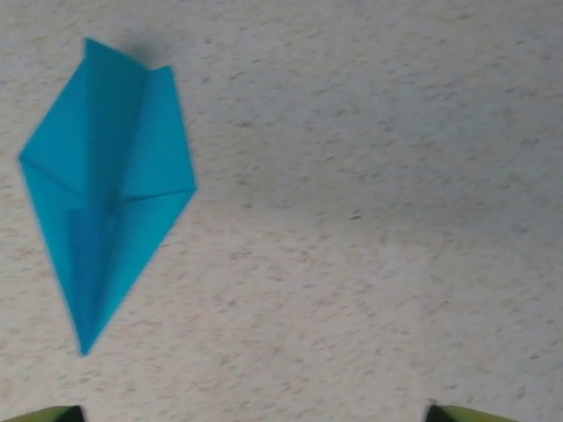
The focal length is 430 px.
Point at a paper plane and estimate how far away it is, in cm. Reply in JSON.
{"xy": [106, 164], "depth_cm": 28.1}
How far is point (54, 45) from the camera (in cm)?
32.7
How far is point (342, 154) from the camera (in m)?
0.303
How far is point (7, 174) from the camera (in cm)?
31.1
